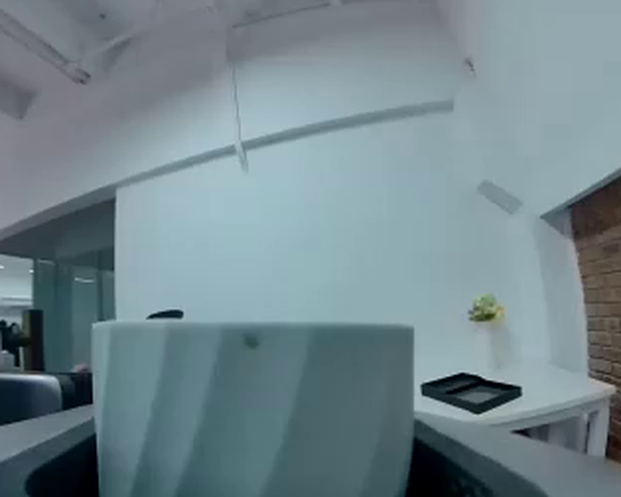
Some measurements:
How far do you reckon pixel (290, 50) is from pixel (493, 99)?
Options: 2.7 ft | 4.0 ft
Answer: 4.0 ft
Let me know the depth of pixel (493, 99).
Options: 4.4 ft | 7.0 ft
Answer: 4.4 ft
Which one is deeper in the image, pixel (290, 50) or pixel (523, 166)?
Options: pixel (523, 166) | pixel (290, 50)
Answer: pixel (290, 50)
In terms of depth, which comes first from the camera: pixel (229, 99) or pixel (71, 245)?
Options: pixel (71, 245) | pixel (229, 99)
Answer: pixel (229, 99)
